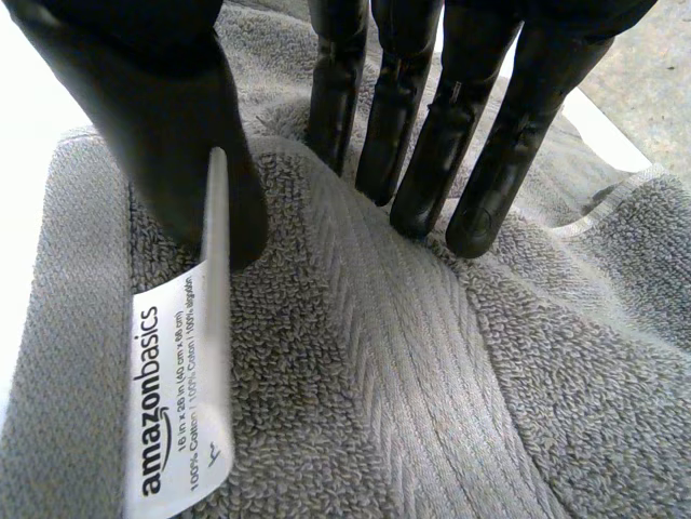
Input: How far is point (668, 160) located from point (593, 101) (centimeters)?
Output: 16.2 cm
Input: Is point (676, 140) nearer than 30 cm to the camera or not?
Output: nope
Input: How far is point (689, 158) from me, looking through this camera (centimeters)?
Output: 59.5 cm
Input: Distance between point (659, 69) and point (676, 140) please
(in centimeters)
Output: 11.5 cm
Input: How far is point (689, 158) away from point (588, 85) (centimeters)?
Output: 20.5 cm
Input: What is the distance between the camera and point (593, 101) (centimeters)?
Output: 70.7 cm
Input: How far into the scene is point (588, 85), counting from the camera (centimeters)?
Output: 71.4 cm
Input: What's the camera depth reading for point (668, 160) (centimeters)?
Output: 61.5 cm
